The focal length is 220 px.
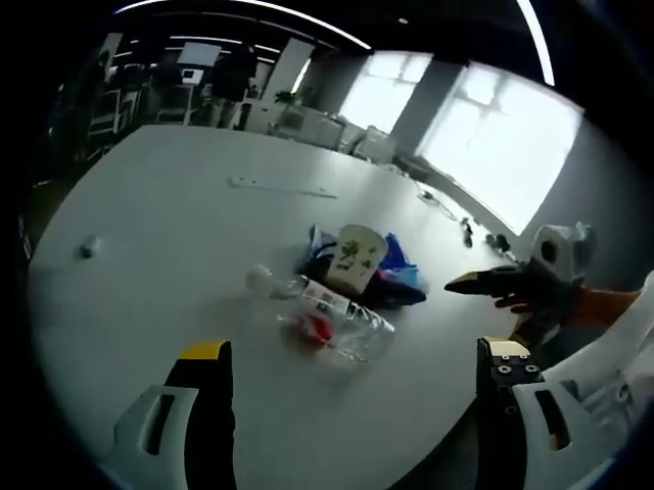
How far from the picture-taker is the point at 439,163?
2.446m

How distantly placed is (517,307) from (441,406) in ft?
0.565

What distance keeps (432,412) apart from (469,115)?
2.977 meters

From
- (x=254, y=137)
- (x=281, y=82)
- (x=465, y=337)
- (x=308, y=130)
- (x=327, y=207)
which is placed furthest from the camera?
(x=281, y=82)

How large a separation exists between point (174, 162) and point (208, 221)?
286 mm

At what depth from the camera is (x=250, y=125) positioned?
7.648 feet

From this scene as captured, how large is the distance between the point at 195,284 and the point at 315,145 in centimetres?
208.9

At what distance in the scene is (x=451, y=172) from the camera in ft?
7.665

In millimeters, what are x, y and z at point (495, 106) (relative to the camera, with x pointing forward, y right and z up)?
(1711, 1751, 1746)

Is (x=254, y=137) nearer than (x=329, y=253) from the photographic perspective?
No

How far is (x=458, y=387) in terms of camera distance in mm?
254

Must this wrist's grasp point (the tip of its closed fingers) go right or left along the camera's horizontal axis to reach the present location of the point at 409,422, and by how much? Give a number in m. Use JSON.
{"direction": "right", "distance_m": 0.073}

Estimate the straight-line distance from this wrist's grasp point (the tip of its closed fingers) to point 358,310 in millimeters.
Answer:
109

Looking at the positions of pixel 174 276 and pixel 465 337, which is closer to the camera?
pixel 174 276

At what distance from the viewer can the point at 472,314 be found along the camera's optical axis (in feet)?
1.423

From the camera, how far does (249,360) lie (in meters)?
0.182

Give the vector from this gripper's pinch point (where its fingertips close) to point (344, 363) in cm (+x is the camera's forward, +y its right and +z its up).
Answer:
(10.4, -0.2, -7.9)

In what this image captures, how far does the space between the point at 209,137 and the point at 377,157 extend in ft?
6.267

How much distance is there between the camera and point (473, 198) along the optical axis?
82.47 inches

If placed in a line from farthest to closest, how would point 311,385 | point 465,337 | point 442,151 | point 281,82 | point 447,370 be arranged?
point 281,82 > point 442,151 > point 465,337 > point 447,370 > point 311,385

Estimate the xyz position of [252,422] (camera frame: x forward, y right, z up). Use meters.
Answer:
(0.135, -0.086, -0.152)

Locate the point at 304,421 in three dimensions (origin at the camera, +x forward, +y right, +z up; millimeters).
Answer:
(156, -43, -160)

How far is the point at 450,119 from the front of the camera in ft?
7.312

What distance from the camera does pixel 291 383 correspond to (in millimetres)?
184

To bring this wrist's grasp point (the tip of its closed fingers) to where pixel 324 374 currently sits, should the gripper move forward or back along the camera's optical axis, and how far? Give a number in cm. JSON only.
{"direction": "forward", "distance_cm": 8.3}

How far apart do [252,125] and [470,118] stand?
2825mm

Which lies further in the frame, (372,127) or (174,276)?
(372,127)
